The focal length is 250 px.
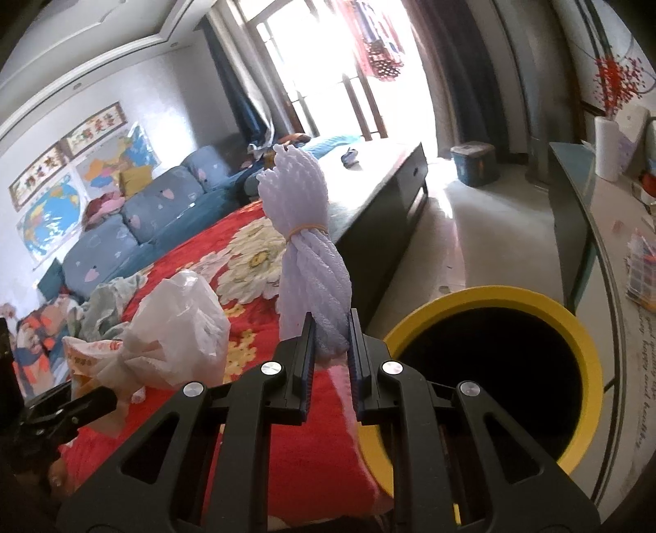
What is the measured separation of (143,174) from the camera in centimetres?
228.9

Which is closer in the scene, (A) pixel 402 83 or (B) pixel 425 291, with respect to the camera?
(B) pixel 425 291

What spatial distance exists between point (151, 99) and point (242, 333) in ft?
11.878

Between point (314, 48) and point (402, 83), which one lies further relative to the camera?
point (402, 83)

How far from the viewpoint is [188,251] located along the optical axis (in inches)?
25.85

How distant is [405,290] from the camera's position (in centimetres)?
103.9

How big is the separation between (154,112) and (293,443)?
144.63 inches

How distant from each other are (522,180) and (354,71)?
180.5cm

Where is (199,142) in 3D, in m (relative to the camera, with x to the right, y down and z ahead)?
(-1.727, -1.595, 2.825)

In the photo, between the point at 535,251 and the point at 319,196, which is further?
the point at 535,251

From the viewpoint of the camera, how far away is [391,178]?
3.239 feet

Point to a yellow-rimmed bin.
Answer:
(582, 353)

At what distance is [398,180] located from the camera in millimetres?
1056

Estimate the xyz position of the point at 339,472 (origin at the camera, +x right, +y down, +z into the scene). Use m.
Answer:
(0.008, 0.148, 0.131)

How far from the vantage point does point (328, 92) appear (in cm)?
224.8

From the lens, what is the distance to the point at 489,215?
3.912 ft

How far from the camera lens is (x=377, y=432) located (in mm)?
201

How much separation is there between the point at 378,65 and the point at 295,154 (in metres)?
2.986
